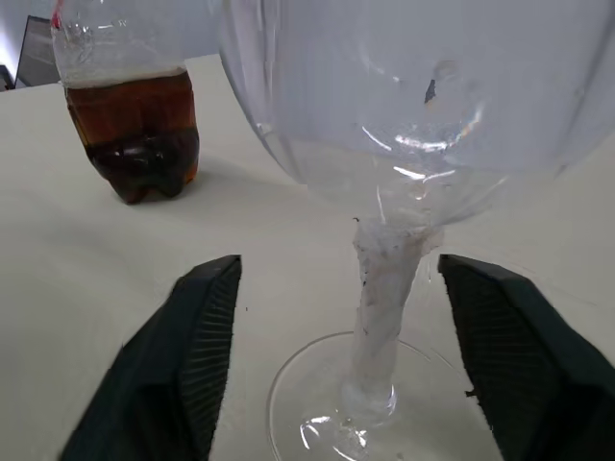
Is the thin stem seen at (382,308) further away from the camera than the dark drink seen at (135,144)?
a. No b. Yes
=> a
